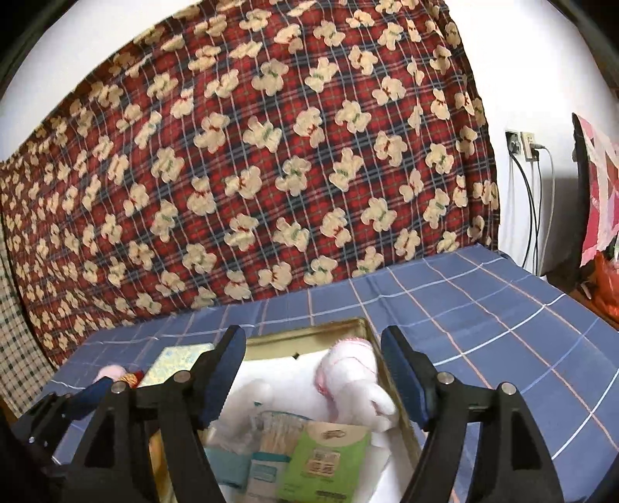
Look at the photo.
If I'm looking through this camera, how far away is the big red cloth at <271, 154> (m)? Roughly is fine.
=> It's roughly 0.40 m from the lens.
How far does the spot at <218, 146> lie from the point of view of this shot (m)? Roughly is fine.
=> Approximately 0.38 m.
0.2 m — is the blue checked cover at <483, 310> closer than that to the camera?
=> No
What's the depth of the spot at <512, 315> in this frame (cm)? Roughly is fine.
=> Around 25 cm.
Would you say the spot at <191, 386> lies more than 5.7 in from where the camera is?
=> No
